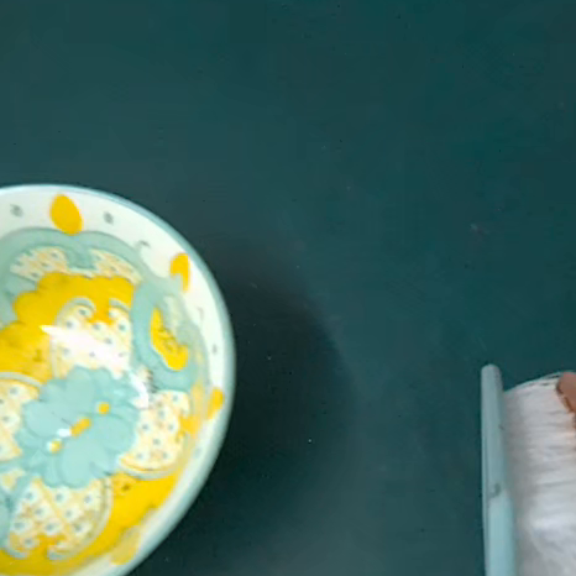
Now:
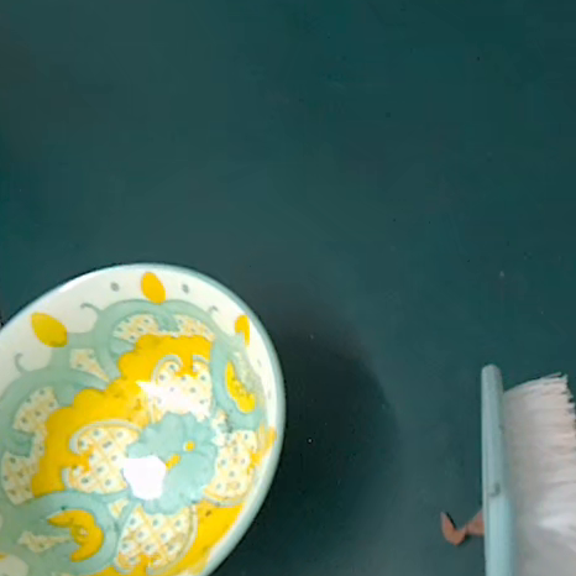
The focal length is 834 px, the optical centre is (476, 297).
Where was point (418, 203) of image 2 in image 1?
[377, 139]
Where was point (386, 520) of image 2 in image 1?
[338, 498]
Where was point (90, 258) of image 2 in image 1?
out of view
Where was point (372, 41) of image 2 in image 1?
out of view
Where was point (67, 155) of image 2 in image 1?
out of view
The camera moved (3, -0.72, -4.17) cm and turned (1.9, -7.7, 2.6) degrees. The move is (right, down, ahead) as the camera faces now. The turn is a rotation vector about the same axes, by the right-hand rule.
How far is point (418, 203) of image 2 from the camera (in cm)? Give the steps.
Match in image 1: (377, 139)
Lens distortion: small, but non-square pixels can throw off triangulation
Depth by eye ≈ 38.6 cm
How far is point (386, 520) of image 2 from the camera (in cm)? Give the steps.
Match in image 1: (338, 498)
Lens distortion: small, but non-square pixels can throw off triangulation
Depth by eye ≈ 32.7 cm
